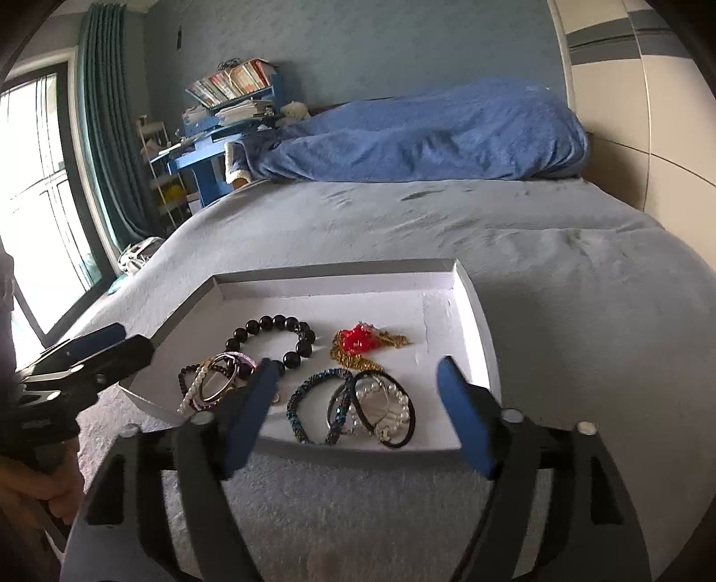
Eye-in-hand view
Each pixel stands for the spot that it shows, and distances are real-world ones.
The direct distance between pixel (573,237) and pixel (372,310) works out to 369 millimetres.
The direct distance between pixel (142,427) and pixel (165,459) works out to 193 millimetres.
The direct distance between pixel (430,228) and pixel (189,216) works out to 2146 millimetres.
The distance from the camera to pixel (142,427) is 170 millimetres.
